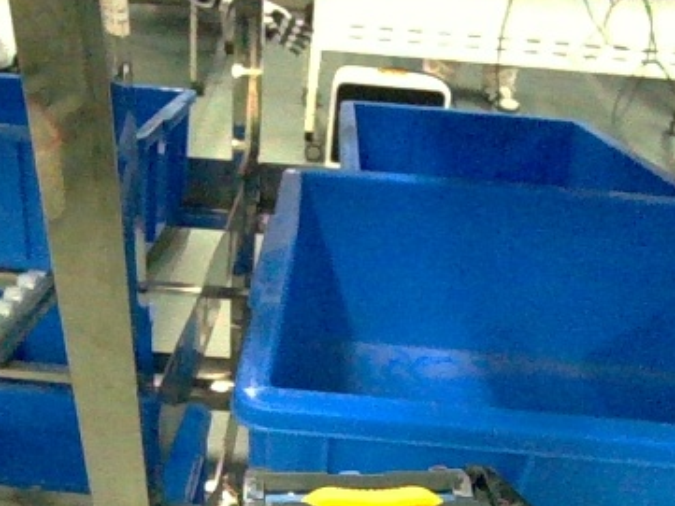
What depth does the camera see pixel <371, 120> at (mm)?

It's about 1147 millimetres away.

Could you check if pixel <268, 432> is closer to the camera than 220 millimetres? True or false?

False.

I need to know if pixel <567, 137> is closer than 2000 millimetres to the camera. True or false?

True.

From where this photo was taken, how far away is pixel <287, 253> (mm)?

Pixel <287, 253> sits about 512 millimetres away.

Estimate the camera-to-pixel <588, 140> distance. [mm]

It's roughly 1073 millimetres from the lens.

